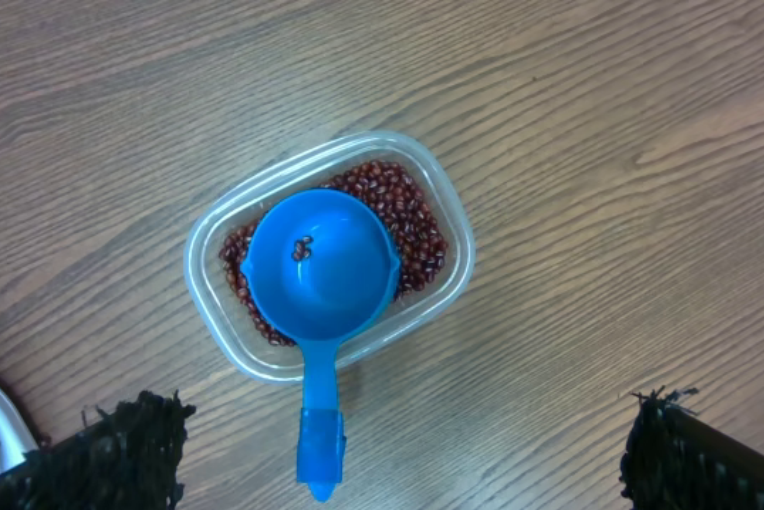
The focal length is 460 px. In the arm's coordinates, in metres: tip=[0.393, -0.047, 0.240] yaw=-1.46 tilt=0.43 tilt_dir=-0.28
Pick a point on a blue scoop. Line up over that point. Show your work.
Blue scoop: pixel (323, 293)
Spot straight below the gripper: (359, 302)
Gap right in the picture ≈ -0.021 m
Gap up in the picture ≈ 0.004 m
Picture right, in the arm's axes = (cos(yaw), sin(yaw)) = (cos(-1.46), sin(-1.46)) = (0.111, -0.994)
Picture up, in the arm's axes = (-sin(yaw), cos(yaw)) = (0.994, 0.111)
Move = gap right × picture right + gap up × picture up = -0.021 × (0.111, -0.994) + 0.004 × (0.994, 0.111) = (0.002, 0.021) m
New position = tip + move = (0.393, -0.047) + (0.002, 0.021) = (0.395, -0.026) m
Length of the move = √(0.002² + 0.021²) = 0.021 m
Already lined up (within 0.02 m)? 0.021 ≥ 0.02, so no
